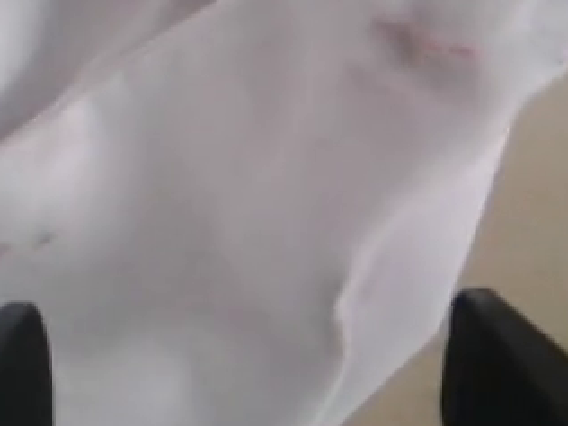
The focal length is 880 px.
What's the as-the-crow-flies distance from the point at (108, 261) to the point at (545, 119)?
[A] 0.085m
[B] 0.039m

[A] 0.085m

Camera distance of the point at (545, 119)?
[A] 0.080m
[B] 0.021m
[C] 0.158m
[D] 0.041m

[C] 0.158m

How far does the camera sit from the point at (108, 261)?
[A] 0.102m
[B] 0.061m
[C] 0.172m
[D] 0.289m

[C] 0.172m

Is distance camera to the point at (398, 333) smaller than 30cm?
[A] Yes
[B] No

[A] Yes

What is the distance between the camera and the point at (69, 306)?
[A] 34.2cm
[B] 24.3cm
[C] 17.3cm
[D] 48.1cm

[C] 17.3cm

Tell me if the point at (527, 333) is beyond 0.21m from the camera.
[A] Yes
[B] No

[B] No

